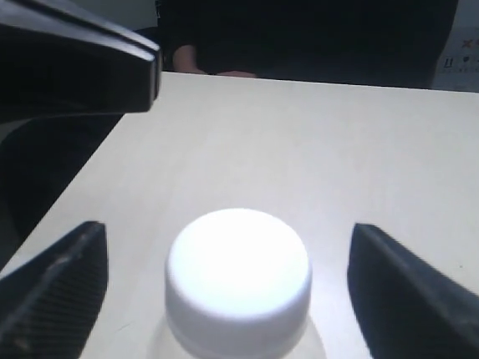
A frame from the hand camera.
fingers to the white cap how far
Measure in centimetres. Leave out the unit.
1.6
